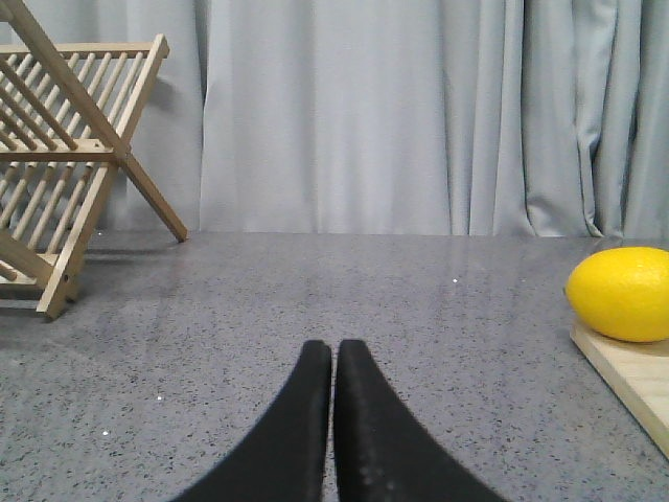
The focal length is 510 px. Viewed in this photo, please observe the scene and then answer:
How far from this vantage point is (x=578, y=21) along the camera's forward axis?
2.189 feet

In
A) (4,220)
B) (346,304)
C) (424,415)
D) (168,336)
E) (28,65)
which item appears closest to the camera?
(424,415)

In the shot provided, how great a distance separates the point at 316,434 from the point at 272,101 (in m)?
0.686

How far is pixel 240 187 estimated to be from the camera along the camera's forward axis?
0.761 metres

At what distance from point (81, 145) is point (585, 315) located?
0.504 meters

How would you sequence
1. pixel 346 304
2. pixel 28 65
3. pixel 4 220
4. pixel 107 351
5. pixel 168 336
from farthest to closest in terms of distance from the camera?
pixel 28 65, pixel 4 220, pixel 346 304, pixel 168 336, pixel 107 351

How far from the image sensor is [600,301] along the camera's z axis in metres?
0.357

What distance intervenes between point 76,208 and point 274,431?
0.553 metres

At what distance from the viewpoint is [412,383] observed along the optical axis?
0.356 m

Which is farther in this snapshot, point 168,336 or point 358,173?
point 358,173

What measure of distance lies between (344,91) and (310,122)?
2.55 inches

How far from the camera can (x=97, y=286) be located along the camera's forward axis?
555 millimetres

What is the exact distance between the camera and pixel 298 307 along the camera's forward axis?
49.0 centimetres

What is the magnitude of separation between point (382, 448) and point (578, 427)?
0.941 feet

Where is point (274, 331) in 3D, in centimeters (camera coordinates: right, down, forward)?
(-5.2, 8.6, 43.8)

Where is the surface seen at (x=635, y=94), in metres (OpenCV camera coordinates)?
(0.389, -0.176, 0.675)

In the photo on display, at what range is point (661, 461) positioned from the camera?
276mm

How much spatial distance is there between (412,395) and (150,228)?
0.576 m

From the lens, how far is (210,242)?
28.43 inches

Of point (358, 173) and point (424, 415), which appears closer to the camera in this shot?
point (424, 415)

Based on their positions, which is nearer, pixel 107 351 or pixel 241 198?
pixel 107 351

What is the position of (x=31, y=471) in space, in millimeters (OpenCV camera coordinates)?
(-160, 127, 274)

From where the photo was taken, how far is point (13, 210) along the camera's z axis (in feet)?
1.856
